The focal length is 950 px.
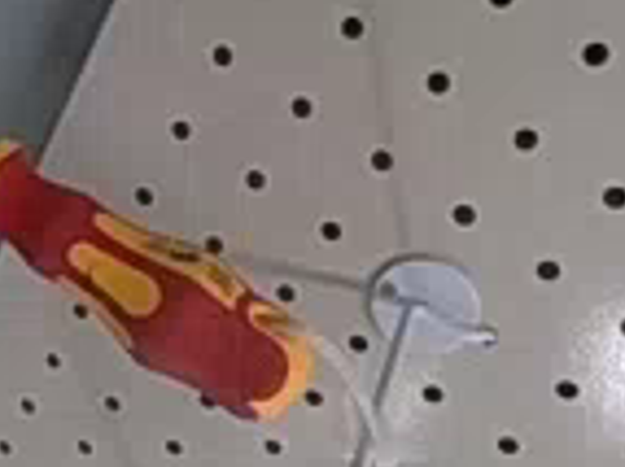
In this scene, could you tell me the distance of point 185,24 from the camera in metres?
0.291

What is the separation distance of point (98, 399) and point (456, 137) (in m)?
0.174

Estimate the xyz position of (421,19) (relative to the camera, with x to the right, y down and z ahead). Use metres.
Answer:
(0.028, -0.059, 0.273)

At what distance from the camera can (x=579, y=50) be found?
0.874 feet

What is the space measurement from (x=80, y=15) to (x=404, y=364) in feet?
0.539

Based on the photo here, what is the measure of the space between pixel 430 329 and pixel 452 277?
1.9 cm

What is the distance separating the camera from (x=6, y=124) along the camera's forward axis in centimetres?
35.6

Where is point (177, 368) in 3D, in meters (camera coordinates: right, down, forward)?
(-0.034, 0.033, 0.229)

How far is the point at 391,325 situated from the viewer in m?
0.311

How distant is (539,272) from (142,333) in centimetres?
12.7

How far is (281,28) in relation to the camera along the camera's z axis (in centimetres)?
28.4

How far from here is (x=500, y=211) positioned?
0.952 ft

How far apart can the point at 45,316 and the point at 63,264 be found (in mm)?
135

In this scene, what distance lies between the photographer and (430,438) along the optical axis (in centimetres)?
33.0

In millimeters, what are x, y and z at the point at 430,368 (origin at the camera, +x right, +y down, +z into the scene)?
(36, 44, 318)

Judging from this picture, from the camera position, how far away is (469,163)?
0.940 ft

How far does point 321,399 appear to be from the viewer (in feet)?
1.098

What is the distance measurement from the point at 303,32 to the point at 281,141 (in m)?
0.035
